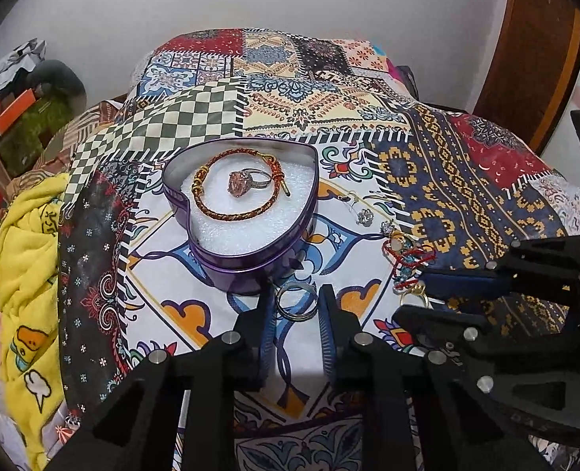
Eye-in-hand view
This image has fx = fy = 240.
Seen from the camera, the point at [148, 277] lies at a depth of 12.6 centimeters.
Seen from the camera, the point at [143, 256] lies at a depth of 13.4 centimeters.
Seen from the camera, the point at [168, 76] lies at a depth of 38.5 centimeters.
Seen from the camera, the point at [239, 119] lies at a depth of 21.2 centimeters.
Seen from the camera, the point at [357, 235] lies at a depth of 15.2 centimeters.
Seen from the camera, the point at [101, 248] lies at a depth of 14.8 centimeters.
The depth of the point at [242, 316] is 9.5 centimeters.
